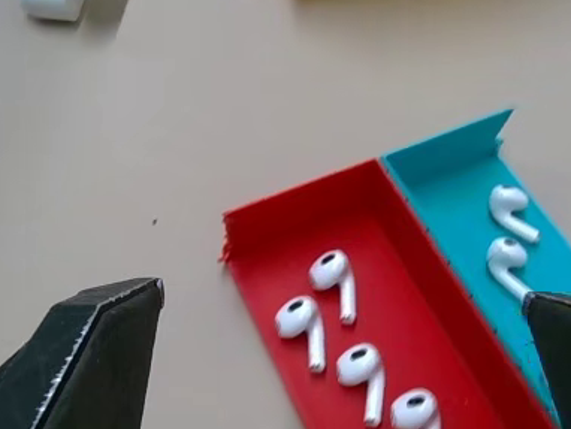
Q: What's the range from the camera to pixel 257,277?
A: Around 25.2 centimeters.
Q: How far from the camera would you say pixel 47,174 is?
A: Around 27.7 centimeters.
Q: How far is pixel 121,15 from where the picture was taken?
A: Around 34.0 centimeters.
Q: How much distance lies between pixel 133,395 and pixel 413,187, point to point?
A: Around 21.4 centimeters.
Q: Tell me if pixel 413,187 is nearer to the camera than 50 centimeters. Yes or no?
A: Yes.
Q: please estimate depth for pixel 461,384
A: Around 22.7 centimeters.
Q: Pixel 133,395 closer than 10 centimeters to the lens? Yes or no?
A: Yes.
